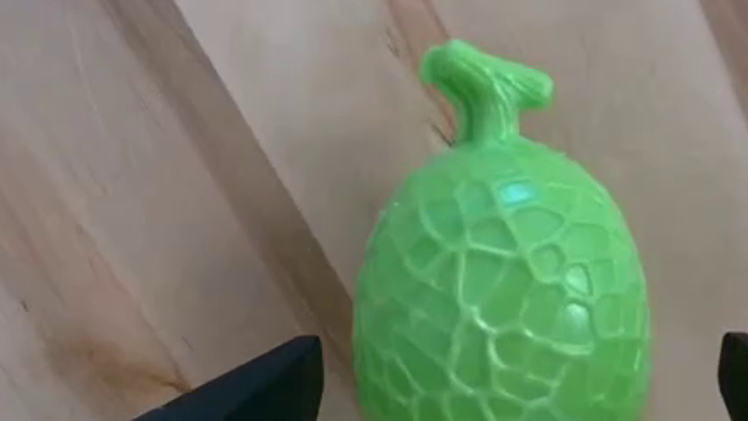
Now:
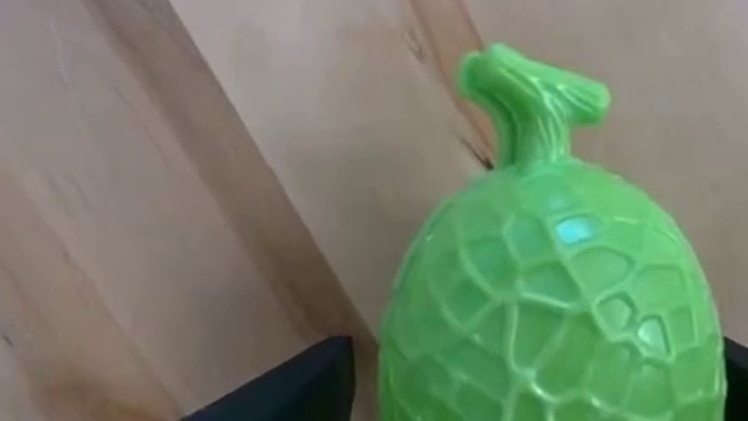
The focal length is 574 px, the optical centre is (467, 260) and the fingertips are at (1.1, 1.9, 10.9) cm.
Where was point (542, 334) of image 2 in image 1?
[485, 277]
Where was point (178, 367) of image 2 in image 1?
[180, 331]
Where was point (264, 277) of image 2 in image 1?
[257, 249]
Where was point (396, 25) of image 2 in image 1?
[374, 24]
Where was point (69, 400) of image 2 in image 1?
[79, 361]
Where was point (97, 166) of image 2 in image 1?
[109, 149]
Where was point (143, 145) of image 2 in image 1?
[151, 130]
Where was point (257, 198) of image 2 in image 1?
[252, 178]
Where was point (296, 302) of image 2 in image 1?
[286, 272]
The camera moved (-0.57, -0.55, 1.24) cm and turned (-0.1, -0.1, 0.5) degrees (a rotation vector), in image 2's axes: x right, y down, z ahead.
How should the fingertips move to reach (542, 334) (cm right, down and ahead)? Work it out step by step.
Match in image 1: (485, 277)
Lens distortion: small
With the camera's turn undone = (485, 277) rotated by (0.1, 0.1, -0.5) degrees = (486, 276)
Parallax in y = 276 - 334 = -58 px
Pixels from centre = 276 - 260 = 16 px
Depth = (focal length × move down - pixels from centre × move ahead) / parallax = (574 × (-0.55) - 16 × 1.24) / (-58) = (-315.7 - 19.84) / (-58) = -335.54 / (-58) = 5.8 cm
Right of the camera = (x - centre x) × depth / focal length = (542 - 467) × 5.8 / 574 = 0.8 cm
Down from the camera = (y - centre y) × depth / focal length = (334 - 260) × 5.8 / 574 = 0.7 cm
Offset = (right, down, depth) - fingertips = (0.8, 0.7, 5.8) - (1.1, 1.9, 10.9) = (-0.3, -1.2, -5.1) cm
Between the fingers? no
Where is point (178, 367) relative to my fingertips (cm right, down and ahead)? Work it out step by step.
Match in image 1: (180, 331)
Lens distortion: small
With the camera's turn undone = (180, 331) rotated by (0.1, 0.1, -0.5) degrees = (182, 332)
Parallax in y = 332 - 367 = -35 px
Pixels from centre = 332 - 260 = 72 px
Depth = (focal length × move down - pixels from centre × move ahead) / parallax = (574 × (-0.55) - 72 × 1.24) / (-35) = (-315.7 - 89.28) / (-35) = -404.98 / (-35) = 11.6 cm
Right of the camera = (x - centre x) × depth / focal length = (178 - 467) × 11.6 / 574 = -5.8 cm
Down from the camera = (y - centre y) × depth / focal length = (367 - 260) × 11.6 / 574 = 2.2 cm
Offset = (right, down, depth) - fingertips = (-5.8, 2.2, 11.6) - (1.1, 1.9, 10.9) = (-6.9, 0.3, 0.7) cm
Between the fingers? no
